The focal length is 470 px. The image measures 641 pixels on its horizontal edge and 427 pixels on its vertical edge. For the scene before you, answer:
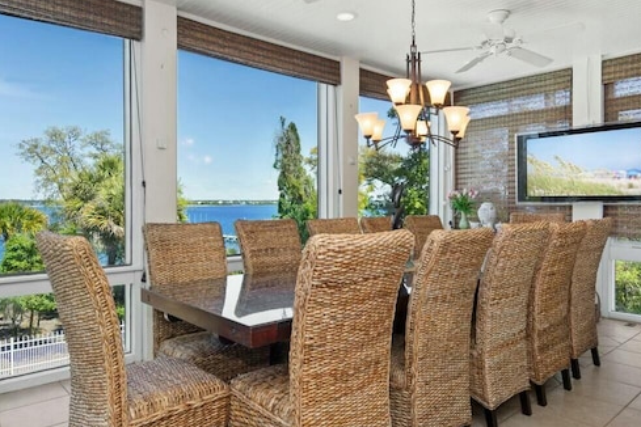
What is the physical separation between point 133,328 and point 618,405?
3.12 meters

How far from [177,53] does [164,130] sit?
0.68 meters

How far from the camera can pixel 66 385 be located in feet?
9.97

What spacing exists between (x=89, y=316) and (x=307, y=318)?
0.71 metres

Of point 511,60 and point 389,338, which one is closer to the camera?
point 389,338

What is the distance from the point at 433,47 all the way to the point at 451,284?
10.2ft

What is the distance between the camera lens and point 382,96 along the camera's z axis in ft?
16.9

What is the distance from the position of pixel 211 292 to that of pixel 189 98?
216 centimetres

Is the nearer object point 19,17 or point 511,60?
point 19,17

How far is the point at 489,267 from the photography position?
2.21 metres

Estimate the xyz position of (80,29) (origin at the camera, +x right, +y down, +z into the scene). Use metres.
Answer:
(-1.61, -1.24, 3.07)

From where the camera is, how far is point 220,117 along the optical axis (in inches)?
161

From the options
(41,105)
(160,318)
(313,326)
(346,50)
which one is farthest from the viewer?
(346,50)

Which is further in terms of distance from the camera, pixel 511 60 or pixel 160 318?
pixel 511 60

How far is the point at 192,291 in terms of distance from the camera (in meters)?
2.27

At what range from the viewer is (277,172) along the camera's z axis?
4.47m

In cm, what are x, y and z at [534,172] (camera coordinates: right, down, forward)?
(235, -46, 518)

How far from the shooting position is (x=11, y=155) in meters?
2.96

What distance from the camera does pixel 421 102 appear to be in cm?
286

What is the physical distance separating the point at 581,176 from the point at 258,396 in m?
4.36

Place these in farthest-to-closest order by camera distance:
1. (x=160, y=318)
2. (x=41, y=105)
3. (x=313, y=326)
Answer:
(x=41, y=105)
(x=160, y=318)
(x=313, y=326)

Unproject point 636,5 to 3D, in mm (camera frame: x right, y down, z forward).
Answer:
(2324, -1531, 3424)

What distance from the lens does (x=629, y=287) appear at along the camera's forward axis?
475 cm
